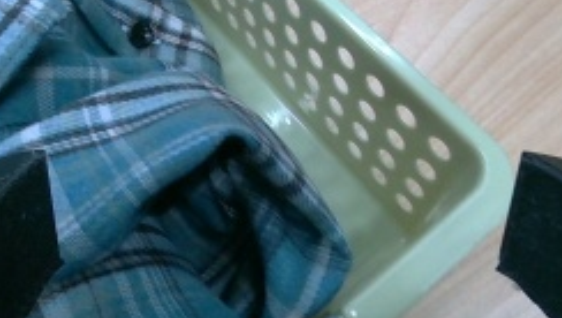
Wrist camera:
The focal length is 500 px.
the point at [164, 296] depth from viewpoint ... 12 centimeters
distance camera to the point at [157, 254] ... 13 centimeters
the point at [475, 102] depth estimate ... 25 centimeters
